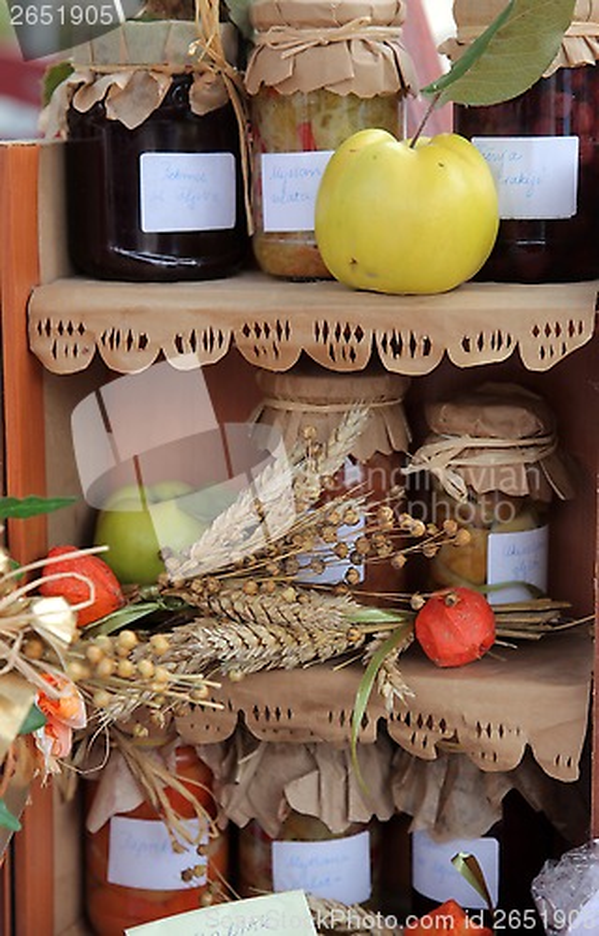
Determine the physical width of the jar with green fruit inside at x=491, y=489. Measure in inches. roughly 3.6 inches
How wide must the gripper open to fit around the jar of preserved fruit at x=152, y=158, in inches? roughly 3.9 inches
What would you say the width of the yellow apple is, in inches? roughly 3.7 inches
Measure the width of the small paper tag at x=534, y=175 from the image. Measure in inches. roughly 2.6 inches
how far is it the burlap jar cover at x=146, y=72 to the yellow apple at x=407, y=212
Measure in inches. roughly 6.9 inches
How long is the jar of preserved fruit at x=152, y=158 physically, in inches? roughly 5.6 inches
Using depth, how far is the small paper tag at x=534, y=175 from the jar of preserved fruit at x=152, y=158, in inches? roughly 8.2 inches
